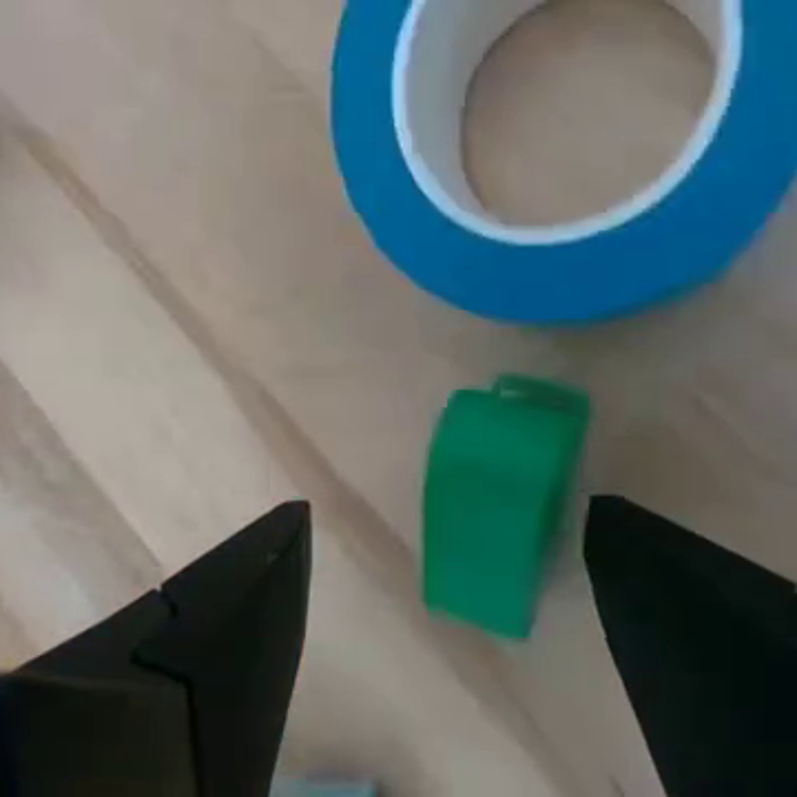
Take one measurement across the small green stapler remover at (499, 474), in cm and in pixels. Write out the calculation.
Actual size ~ 4.1 cm
Edges: (463, 621), (524, 376)
Apparent size = sqrt((524 - 463)**2 + (621 - 376)**2) = 252 px
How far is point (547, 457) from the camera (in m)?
0.10
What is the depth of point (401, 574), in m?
0.13
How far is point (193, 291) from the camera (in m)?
0.14
